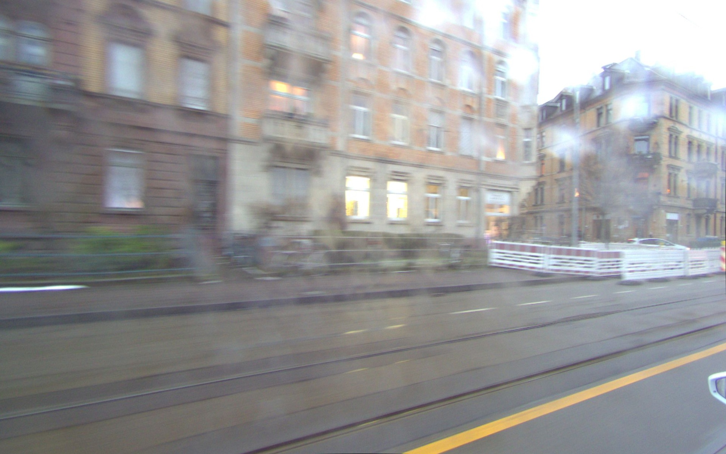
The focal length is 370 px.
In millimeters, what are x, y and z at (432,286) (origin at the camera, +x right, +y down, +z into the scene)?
(1849, 1510, 10300)

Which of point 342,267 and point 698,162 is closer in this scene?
point 342,267

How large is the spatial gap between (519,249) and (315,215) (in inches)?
358

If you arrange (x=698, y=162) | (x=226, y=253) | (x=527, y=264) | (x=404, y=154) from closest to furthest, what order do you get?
(x=527, y=264) → (x=226, y=253) → (x=404, y=154) → (x=698, y=162)

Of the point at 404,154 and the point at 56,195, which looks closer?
the point at 56,195

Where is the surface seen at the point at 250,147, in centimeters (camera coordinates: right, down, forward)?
(-499, -343, 1613)

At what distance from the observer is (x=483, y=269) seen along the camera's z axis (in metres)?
14.8

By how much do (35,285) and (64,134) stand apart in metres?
6.68

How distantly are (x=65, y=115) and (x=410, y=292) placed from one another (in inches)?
496

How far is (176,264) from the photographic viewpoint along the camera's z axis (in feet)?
37.9

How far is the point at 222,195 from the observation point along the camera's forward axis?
15692mm

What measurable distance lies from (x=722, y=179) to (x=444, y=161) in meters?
43.0

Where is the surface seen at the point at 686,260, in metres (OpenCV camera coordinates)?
(12.57, 1.15, 14.60)

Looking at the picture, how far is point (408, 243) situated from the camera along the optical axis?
13991 millimetres

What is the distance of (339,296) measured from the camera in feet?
29.0

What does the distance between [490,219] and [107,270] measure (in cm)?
1288

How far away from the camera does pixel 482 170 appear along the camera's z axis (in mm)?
23191

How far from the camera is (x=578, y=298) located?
13412mm

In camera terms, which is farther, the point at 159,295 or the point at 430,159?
the point at 430,159

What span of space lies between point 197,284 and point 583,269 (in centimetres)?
1308

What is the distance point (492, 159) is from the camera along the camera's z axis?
2373 centimetres

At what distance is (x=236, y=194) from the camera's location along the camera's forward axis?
15.9 m

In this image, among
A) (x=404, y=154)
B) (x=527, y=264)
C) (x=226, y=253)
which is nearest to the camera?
(x=527, y=264)
